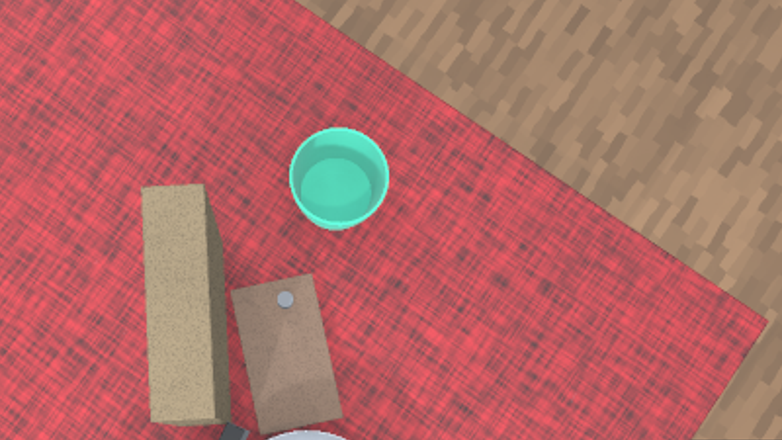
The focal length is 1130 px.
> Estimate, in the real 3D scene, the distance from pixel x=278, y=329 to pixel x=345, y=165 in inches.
6 in.
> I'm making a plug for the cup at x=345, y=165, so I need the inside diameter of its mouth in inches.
3 in.
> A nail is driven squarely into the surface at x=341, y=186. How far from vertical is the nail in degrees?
0 deg.
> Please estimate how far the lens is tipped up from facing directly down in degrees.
12 deg.
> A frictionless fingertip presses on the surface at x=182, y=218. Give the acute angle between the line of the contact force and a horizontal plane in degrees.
90 deg.
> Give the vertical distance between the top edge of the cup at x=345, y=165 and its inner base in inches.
2 in.
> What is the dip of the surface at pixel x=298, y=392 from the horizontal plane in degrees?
0 deg.
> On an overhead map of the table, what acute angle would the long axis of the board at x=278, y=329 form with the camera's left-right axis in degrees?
77 deg.
